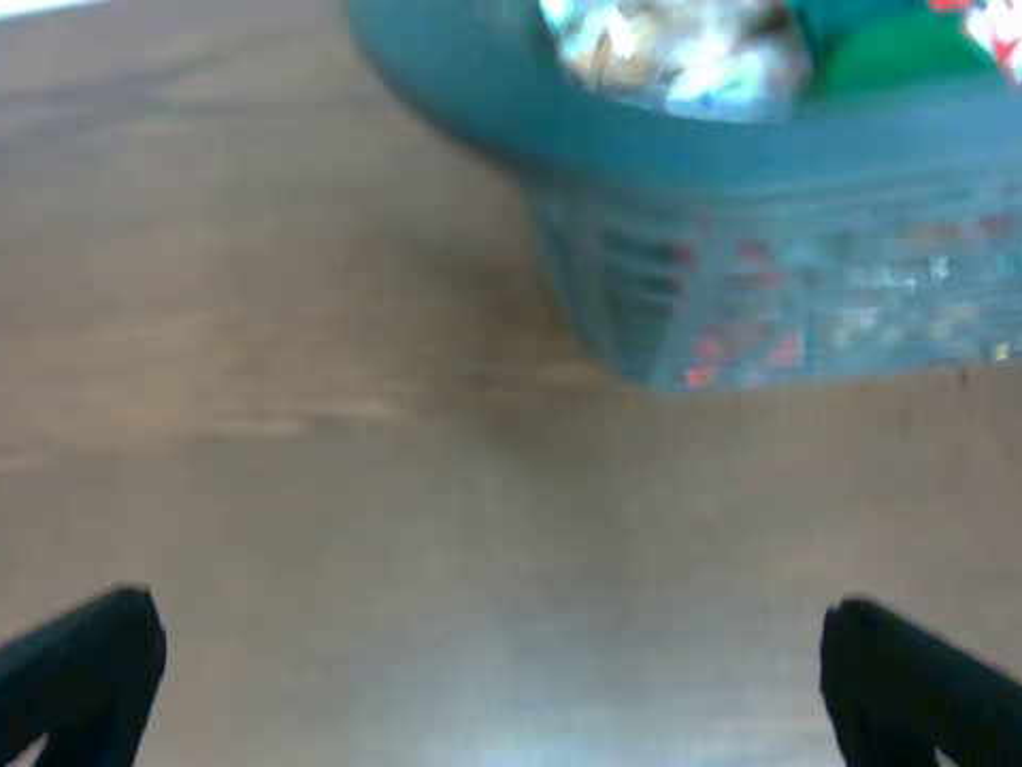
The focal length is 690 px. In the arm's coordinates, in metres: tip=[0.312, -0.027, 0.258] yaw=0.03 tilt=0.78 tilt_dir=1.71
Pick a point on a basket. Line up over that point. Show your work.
Basket: pixel (914, 233)
Spot straight below the gripper: (542, 618)
Error right in the picture ≈ 0.099 m
Error up in the picture ≈ 0.092 m
Picture right, in the arm's axes = (cos(yaw), sin(yaw)) = (cos(0.03), sin(0.03)) = (1.000, 0.030)
Picture up, in the arm's axes = (-sin(yaw), cos(yaw)) = (-0.030, 1.000)
Move = error right × picture right + error up × picture up = 0.099 × (1.000, 0.030) + 0.092 × (-0.030, 1.000) = (0.096, 0.095) m
Goal = tip + move = (0.312, -0.027) + (0.096, 0.095) = (0.408, 0.068) m
Length of the move = √(0.096² + 0.095²) = 0.135 m
Lined up before moving (within 0.02 m)? 0.135 ≥ 0.02, so no
